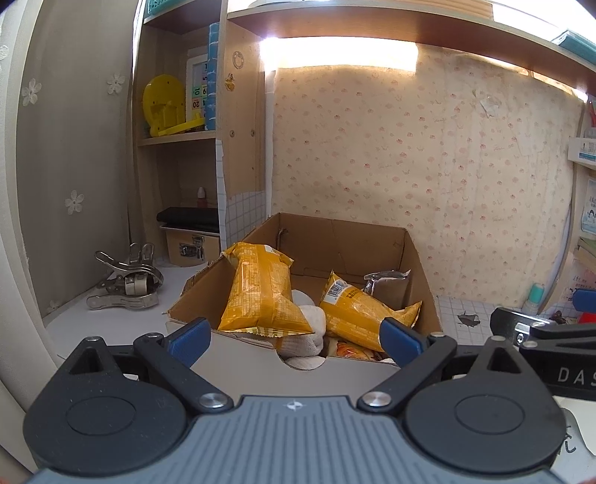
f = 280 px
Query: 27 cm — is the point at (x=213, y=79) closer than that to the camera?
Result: No
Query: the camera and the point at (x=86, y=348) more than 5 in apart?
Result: No
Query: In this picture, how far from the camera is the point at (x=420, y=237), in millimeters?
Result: 440 mm
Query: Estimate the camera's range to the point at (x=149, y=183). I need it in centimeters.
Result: 47.4 cm
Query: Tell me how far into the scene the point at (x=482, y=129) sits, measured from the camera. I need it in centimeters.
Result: 32.9 cm
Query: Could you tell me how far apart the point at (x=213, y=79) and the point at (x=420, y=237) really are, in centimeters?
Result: 42.1 cm
